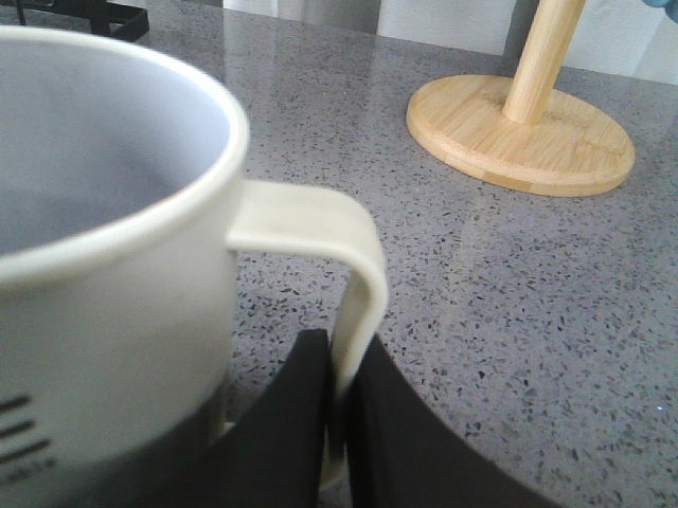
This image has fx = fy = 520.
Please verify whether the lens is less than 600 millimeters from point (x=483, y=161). yes
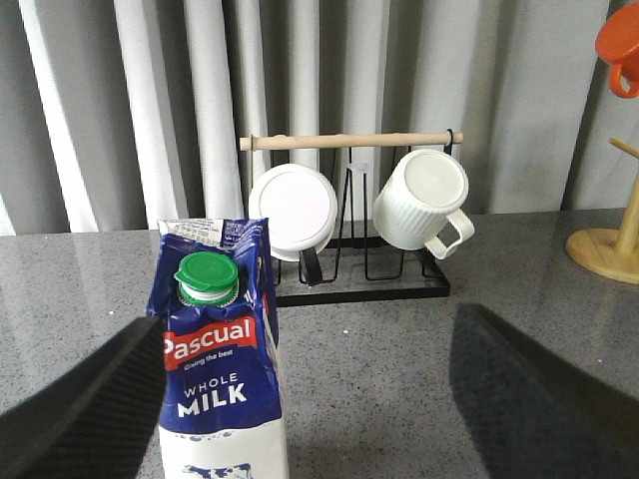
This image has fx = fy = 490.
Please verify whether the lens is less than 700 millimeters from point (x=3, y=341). yes
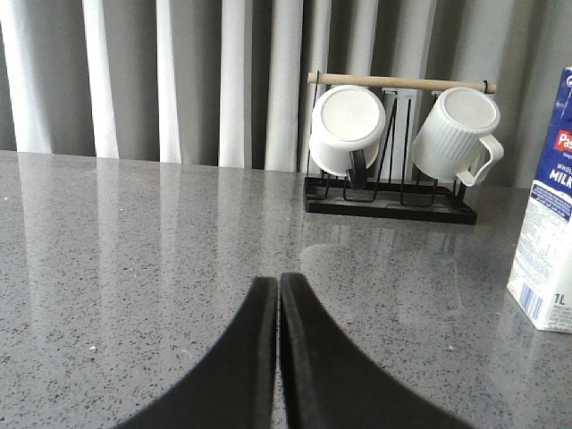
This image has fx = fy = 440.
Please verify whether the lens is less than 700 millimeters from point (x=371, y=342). yes
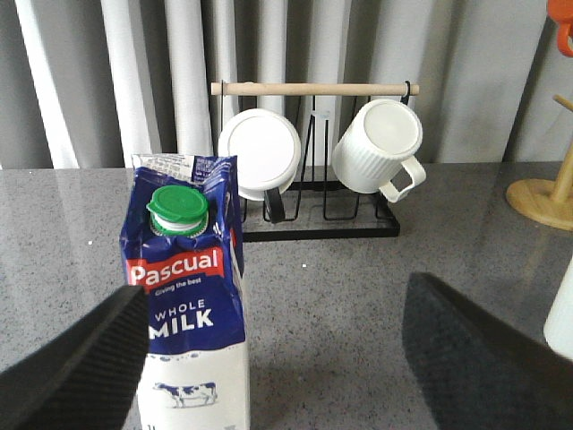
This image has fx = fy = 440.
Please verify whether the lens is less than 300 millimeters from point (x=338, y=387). no
